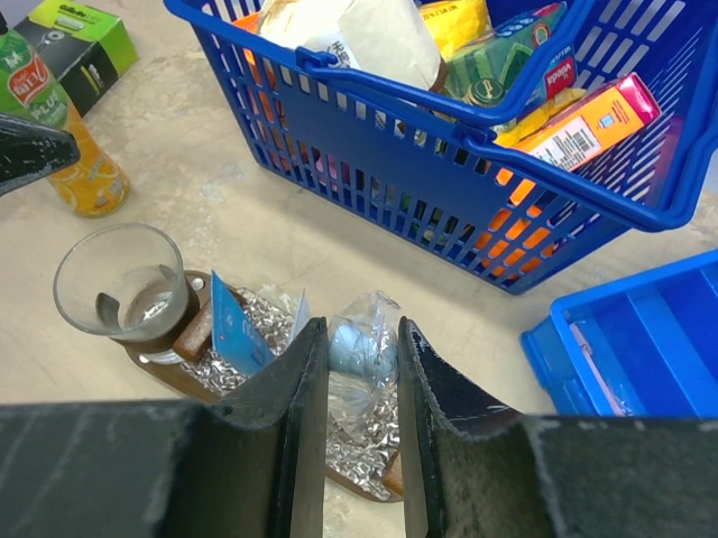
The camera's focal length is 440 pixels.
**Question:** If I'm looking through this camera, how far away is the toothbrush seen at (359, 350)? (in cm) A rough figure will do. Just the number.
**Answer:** 13

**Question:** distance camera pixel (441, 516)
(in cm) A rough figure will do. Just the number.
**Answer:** 7

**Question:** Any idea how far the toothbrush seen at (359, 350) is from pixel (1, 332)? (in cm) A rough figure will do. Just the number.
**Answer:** 44

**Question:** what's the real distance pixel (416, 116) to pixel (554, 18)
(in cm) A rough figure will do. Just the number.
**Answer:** 23

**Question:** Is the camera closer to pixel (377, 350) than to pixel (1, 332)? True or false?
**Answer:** True.

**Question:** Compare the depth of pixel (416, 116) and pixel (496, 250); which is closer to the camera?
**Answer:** pixel (416, 116)

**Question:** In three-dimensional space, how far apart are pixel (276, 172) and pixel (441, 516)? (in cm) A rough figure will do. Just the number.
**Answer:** 46

